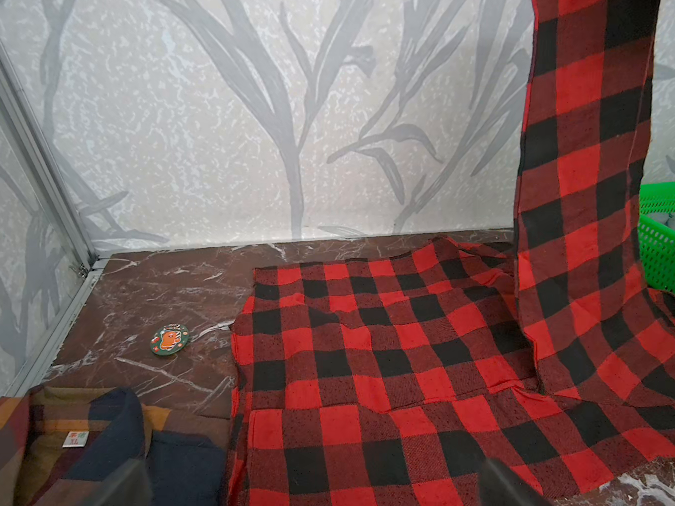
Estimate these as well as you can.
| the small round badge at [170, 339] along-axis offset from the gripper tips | 30.7 centimetres |
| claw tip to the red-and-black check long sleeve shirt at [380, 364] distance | 33.2 centimetres |
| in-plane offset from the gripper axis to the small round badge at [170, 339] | left 18.4 centimetres, down 16.5 centimetres |
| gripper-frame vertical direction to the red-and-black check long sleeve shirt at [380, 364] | down |
